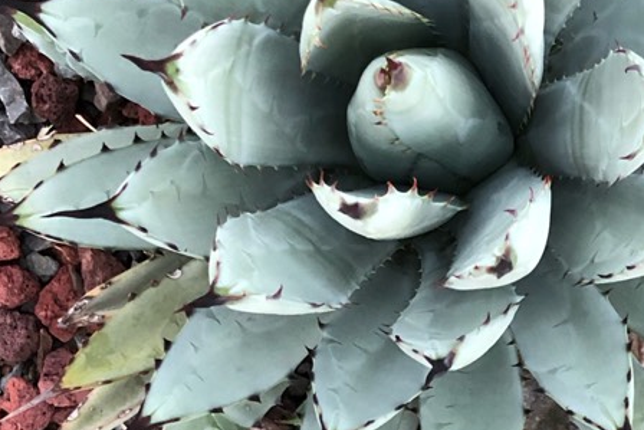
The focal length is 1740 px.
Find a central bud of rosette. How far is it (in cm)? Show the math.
Position in the image: (427, 121)
Edges: (355, 92), (509, 156)
Size in pixels = √((509 − 355)² + (156 − 92)²) = 167 px
Physical size ≈ 5.5 cm
Depth = focal length × physical size ÷ size in pixels = 1740 × 5.5 ÷ 167 = 57.3 cm
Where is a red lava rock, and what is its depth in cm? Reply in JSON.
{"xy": [20, 422], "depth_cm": 70.8}
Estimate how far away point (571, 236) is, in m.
0.59
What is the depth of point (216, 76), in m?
0.56
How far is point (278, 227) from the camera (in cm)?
57.3
